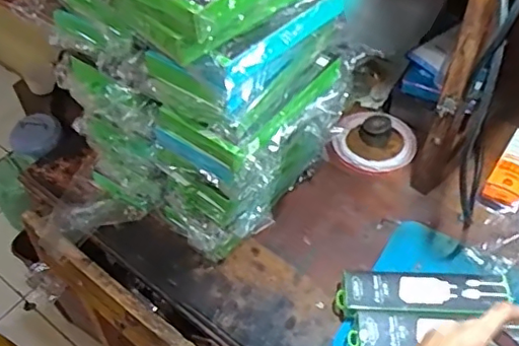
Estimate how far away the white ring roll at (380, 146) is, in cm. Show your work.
Edges: (330, 142), (417, 142)
Real span ≈ 11.0 cm
Span in pixels = 417 - 330 = 87 px
Focal length ≈ 570 px
Distance from the camera = focal length × real span / span in pixels = 570 × 11.0 / 87 = 72.1 cm
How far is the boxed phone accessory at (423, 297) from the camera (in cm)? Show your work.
Edges: (335, 293), (511, 293)
Real span ≈ 17.6 cm
Span in pixels = 511 - 335 = 176 px
Distance from the camera = focal length × real span / span in pixels = 570 × 17.6 / 176 = 57.0 cm
